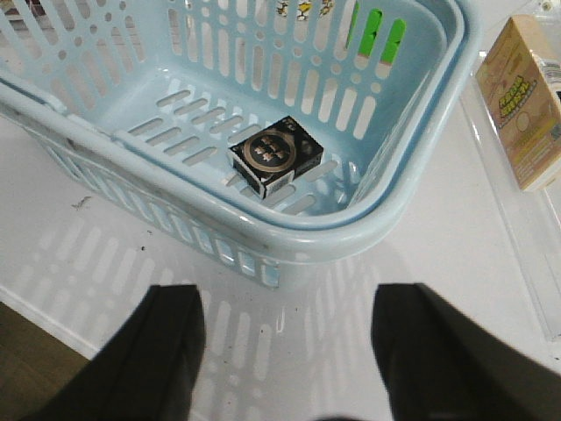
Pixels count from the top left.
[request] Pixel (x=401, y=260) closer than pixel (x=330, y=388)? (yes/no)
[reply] No
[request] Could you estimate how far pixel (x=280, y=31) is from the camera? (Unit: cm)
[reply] 37.6
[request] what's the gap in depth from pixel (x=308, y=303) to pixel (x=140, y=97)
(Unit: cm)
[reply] 8.8
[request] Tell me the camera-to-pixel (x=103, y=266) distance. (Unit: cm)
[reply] 37.1
